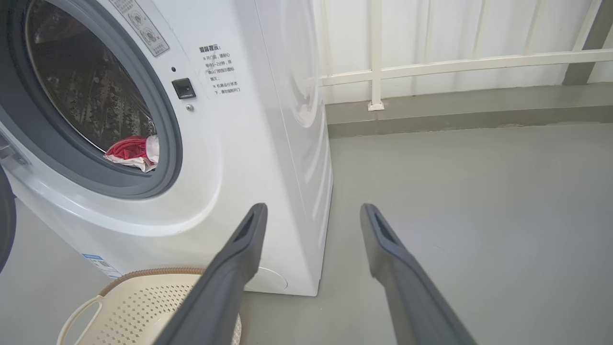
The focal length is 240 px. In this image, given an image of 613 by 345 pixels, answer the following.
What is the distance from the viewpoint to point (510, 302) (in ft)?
1.339

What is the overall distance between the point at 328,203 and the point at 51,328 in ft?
2.472

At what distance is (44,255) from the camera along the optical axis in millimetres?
748

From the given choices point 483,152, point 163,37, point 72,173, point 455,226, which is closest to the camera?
point 163,37

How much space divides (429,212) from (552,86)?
2.905 feet

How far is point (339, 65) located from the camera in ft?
3.179

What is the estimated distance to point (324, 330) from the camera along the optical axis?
0.432 metres

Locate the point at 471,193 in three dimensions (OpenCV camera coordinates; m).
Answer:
(0.455, 0.062, 0.638)

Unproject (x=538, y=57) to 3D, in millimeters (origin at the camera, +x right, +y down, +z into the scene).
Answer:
(850, -419, 816)

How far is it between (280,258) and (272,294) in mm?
167

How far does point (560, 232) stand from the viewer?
1.618 ft

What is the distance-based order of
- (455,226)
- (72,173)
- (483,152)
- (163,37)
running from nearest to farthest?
(163,37)
(72,173)
(455,226)
(483,152)

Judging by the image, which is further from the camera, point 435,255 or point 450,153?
point 450,153

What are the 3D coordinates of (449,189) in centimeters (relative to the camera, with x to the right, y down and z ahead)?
(41.1, 5.2, 66.5)

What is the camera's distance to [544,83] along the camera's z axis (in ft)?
3.071

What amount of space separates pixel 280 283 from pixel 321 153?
0.954ft

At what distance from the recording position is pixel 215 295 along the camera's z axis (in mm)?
61

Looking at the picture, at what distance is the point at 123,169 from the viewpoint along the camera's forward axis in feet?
1.418

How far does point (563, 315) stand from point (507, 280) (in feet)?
0.297

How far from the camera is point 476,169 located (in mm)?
714

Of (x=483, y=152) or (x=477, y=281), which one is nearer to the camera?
(x=477, y=281)

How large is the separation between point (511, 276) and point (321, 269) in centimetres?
37.7

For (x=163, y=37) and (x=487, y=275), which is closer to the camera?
(x=163, y=37)
